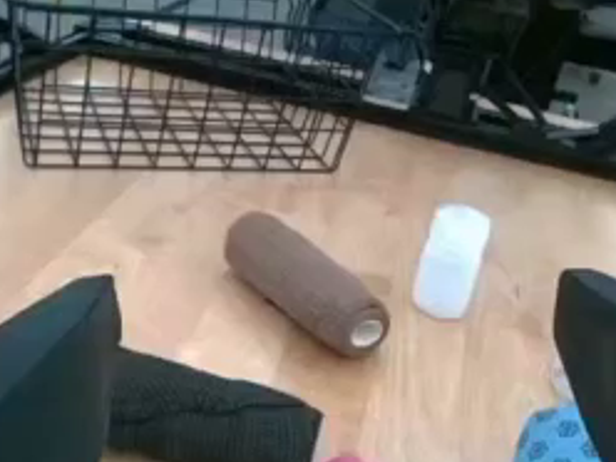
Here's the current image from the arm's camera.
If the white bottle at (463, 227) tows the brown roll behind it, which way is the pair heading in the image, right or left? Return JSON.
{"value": "right"}

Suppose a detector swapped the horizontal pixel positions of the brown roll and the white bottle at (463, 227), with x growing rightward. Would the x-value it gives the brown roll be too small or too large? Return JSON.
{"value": "too large"}

